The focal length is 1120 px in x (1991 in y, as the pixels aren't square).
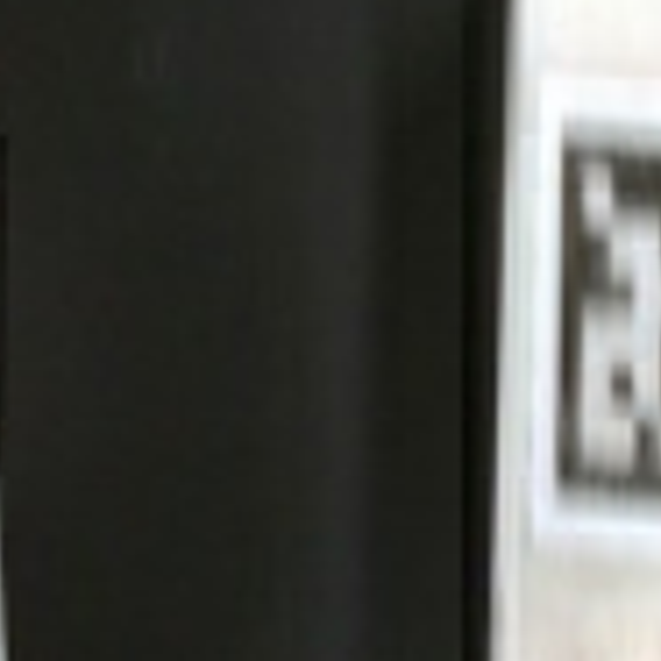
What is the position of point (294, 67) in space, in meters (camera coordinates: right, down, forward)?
(-0.004, -0.019, 0.142)

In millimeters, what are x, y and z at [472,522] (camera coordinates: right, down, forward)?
(17, 13, 131)

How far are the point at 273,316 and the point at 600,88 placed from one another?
0.154 ft

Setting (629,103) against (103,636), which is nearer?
(629,103)

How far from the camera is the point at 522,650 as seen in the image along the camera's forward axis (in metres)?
0.098

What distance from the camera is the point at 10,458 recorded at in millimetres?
137

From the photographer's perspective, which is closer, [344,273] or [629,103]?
[629,103]

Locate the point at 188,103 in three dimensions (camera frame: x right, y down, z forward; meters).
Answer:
(-0.017, -0.016, 0.142)

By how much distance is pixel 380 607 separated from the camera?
13.0cm

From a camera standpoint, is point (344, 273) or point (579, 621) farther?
point (344, 273)

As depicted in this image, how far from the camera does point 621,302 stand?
0.102 metres

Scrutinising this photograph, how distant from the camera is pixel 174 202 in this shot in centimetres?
14.1

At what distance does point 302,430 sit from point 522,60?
0.041 metres

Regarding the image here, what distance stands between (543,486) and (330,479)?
0.039 m

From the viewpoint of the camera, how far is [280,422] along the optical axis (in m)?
0.135

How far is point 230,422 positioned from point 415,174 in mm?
28

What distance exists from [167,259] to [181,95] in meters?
0.012

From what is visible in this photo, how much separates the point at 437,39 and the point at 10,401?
5.7 centimetres

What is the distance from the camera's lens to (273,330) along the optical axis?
0.137 m

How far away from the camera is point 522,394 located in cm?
10.2

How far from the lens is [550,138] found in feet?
0.346
